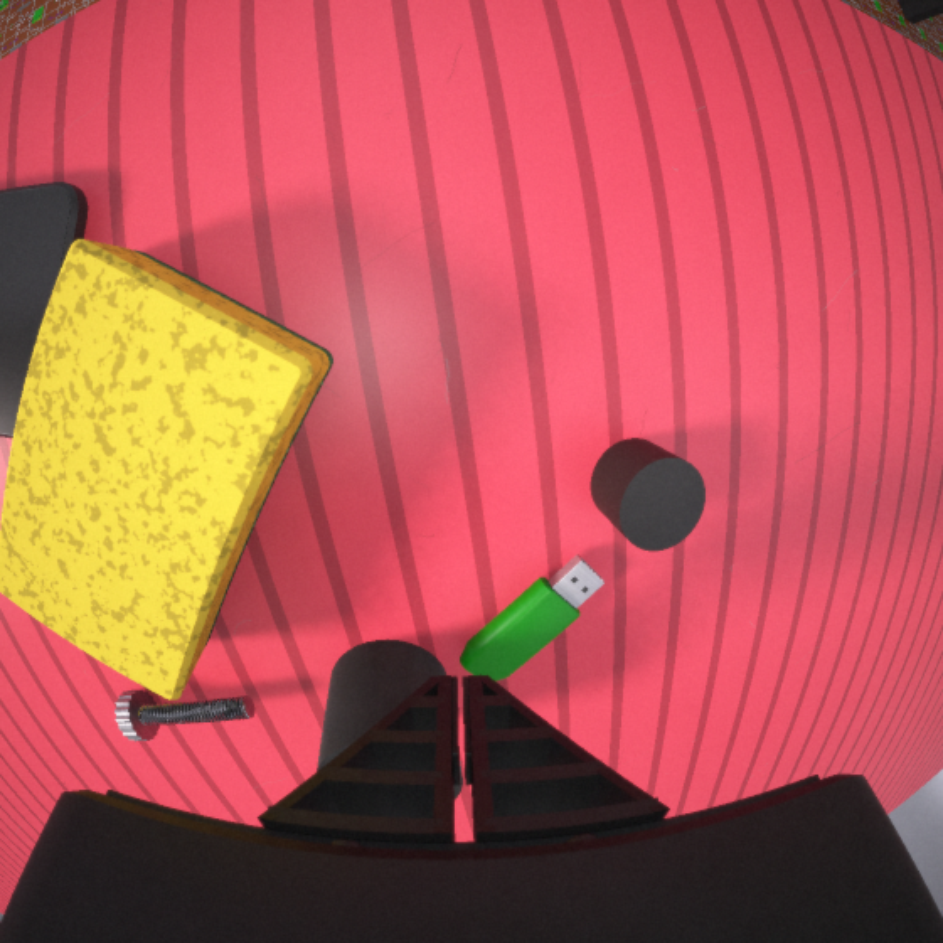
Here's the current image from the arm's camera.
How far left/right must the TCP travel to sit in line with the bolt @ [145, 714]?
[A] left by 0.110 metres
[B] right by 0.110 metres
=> [A]
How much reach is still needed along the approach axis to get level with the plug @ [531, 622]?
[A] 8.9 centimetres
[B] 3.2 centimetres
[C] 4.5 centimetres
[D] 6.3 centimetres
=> [B]
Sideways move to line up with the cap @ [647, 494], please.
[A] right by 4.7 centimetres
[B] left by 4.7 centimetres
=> [A]
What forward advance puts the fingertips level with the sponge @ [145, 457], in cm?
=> 0.7 centimetres
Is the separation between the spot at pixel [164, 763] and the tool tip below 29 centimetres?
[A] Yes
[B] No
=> [A]
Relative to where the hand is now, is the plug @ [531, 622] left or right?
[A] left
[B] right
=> [B]
